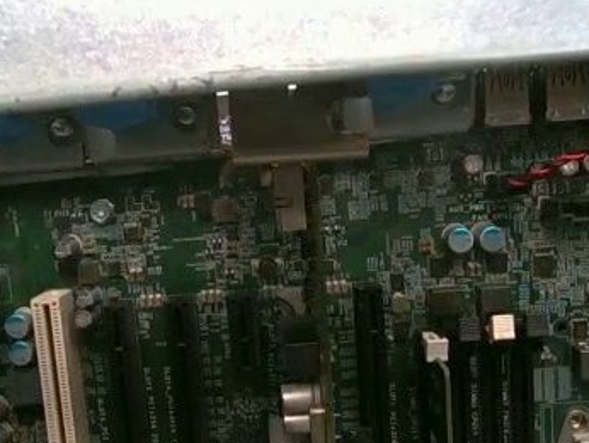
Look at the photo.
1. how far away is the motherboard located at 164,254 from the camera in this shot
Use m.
About 0.219 meters
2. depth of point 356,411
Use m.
About 0.223 meters
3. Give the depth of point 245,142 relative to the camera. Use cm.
About 10.8 centimeters
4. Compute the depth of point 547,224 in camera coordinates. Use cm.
About 21.9 centimeters
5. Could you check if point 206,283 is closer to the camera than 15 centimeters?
No
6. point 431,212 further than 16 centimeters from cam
Yes
